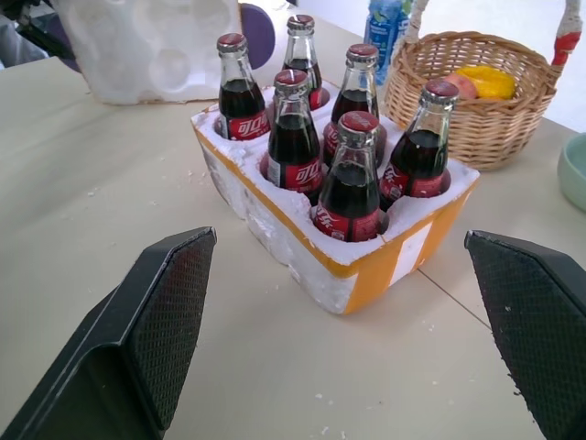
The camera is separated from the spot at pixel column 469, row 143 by 0.445 m.
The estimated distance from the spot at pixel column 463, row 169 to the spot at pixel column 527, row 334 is 0.280 m.
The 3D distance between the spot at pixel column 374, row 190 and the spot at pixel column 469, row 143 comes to 0.251 m.
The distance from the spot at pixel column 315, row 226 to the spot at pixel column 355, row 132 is 0.085 m.
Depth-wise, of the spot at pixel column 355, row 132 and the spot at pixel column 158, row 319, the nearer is the spot at pixel column 158, row 319.
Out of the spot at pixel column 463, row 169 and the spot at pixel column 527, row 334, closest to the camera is the spot at pixel column 527, row 334.
